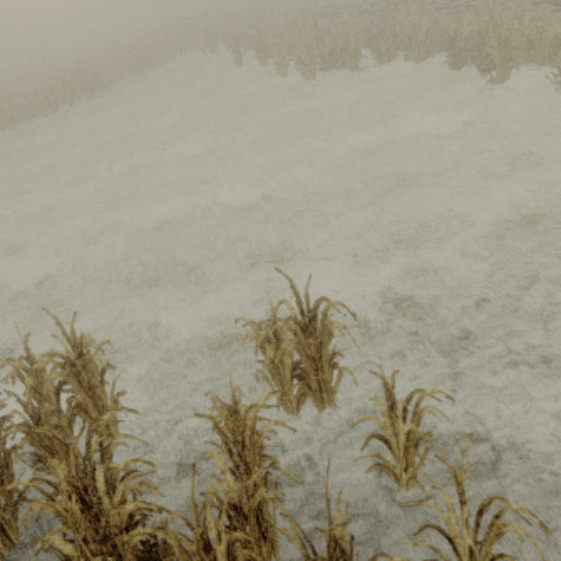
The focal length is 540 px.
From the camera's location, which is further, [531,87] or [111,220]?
[531,87]

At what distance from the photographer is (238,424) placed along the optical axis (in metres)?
5.09

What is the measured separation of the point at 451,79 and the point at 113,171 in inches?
441

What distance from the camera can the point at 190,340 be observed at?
802 cm

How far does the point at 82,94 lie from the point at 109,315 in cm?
2670

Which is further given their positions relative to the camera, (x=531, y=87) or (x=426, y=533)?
(x=531, y=87)

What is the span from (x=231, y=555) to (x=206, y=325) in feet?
16.2

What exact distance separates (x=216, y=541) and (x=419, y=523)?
220cm

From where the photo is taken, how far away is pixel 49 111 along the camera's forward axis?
30.2 meters

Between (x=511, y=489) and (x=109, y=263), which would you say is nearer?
(x=511, y=489)

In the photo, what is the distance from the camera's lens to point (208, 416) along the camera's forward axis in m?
3.66

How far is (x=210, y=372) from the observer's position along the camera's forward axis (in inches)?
285

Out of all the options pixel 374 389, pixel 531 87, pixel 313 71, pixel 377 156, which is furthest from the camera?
pixel 313 71

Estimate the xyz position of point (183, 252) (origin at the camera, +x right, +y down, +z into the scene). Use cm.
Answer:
(-205, -58, 1091)

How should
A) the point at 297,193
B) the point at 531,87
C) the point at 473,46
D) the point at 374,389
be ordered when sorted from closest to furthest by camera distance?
the point at 374,389
the point at 297,193
the point at 531,87
the point at 473,46

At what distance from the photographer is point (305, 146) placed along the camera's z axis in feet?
49.8

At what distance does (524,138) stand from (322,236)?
547 cm

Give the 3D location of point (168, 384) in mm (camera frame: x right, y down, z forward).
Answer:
(-1565, 1424, 7177)

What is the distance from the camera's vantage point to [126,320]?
8.93 metres

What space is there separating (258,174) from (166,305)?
5.98m

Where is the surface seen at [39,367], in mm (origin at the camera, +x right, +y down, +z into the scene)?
(-2908, 1044, 6130)

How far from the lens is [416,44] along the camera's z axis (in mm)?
18674

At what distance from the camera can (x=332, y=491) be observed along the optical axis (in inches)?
205
